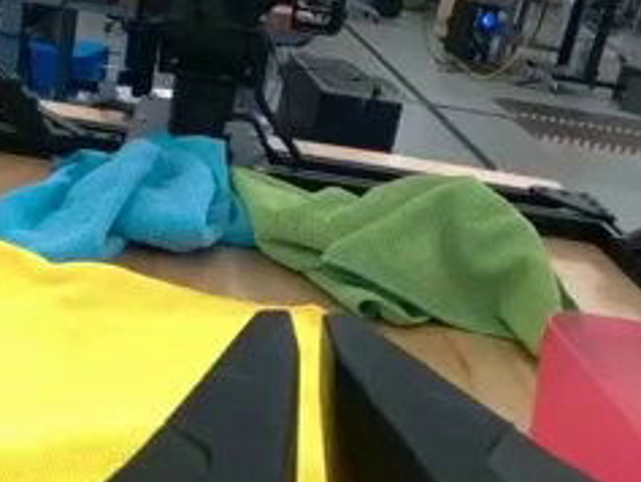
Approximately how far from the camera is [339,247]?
0.570m

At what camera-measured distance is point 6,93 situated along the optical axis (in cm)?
71.2

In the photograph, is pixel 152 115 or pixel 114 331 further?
pixel 152 115

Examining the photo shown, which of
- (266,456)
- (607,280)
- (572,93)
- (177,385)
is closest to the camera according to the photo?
(266,456)

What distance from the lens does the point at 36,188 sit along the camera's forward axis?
0.621 metres

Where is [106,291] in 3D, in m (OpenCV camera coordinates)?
(-0.127, 0.030, 0.508)

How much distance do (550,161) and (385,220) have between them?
3.781 metres

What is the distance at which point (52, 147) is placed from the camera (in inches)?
28.62

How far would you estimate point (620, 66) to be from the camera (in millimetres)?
5440

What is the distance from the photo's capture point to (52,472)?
36.0 centimetres

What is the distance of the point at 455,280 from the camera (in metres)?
0.587

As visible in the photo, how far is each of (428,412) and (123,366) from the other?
39.3 centimetres

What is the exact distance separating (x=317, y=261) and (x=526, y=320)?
0.449ft

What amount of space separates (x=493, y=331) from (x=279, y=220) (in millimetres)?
158

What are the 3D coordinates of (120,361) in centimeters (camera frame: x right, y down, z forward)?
(-10.7, 6.4, 45.8)

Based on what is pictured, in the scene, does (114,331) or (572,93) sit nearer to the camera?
(114,331)

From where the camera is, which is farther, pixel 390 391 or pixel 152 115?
pixel 152 115

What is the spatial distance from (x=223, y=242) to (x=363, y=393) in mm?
555

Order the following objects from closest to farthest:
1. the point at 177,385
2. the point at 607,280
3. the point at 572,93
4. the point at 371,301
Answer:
the point at 177,385
the point at 371,301
the point at 607,280
the point at 572,93

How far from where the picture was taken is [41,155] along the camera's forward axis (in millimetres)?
727

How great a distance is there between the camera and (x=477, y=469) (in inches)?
2.78

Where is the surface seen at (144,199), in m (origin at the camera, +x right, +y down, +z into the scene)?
(-0.124, -0.029, 0.604)

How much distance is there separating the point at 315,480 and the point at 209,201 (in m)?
0.277
